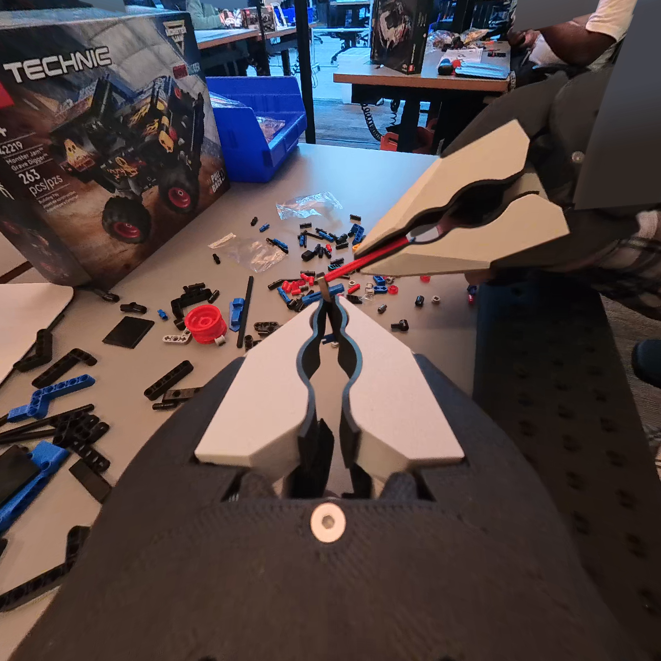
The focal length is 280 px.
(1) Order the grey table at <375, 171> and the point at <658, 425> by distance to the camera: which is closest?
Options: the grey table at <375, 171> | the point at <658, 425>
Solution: the grey table at <375, 171>
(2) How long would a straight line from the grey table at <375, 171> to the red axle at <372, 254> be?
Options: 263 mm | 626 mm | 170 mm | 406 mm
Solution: 406 mm
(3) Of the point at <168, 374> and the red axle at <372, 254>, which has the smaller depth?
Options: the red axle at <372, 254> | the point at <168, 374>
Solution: the red axle at <372, 254>
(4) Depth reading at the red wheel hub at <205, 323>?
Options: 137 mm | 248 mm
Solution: 248 mm
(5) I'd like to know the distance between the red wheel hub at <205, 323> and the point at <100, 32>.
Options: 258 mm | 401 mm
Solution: 258 mm
